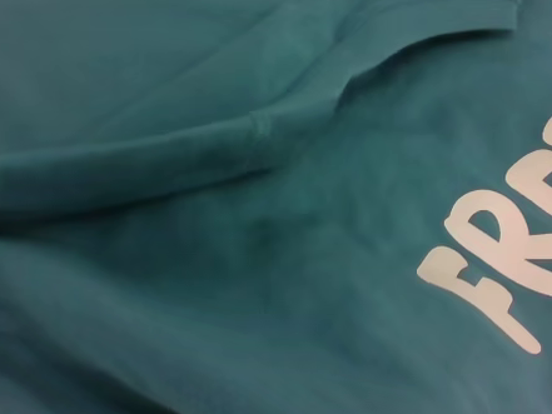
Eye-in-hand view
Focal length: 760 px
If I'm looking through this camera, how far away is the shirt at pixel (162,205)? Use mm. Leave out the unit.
277
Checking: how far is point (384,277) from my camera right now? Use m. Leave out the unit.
0.275
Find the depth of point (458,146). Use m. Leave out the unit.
0.328
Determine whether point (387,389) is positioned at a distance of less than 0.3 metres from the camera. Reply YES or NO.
YES
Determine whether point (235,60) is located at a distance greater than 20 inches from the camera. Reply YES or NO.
NO
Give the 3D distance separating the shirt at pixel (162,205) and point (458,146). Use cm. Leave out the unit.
13.2
